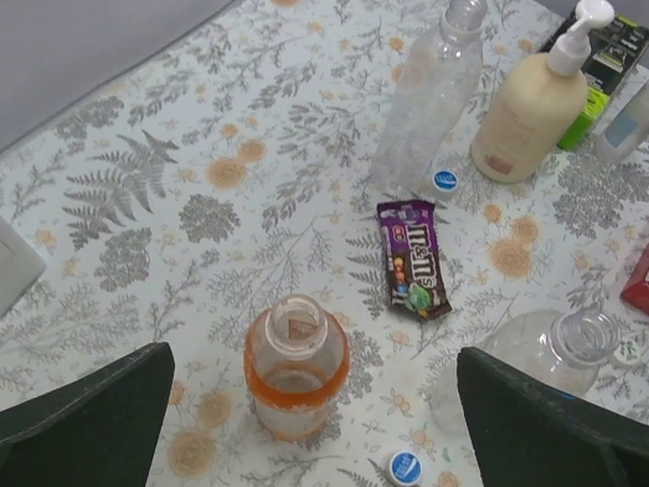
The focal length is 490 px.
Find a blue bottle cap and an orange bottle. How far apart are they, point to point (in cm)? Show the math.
Blue bottle cap: at (403, 466), depth ≈ 40.6 cm
Orange bottle: at (295, 343), depth ≈ 23.7 cm
Difference in the image plane ≈ 14.4 cm
Depth difference = 40.6 − 23.7 = 16.9 cm
Distance = √(difference in the image plane² + depth difference²) = √(14.4² + 16.9²) = 22.2 cm
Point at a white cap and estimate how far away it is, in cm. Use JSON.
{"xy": [568, 54], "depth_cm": 41.5}
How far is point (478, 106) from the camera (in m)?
0.586
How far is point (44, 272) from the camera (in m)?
0.466
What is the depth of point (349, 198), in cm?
52.2
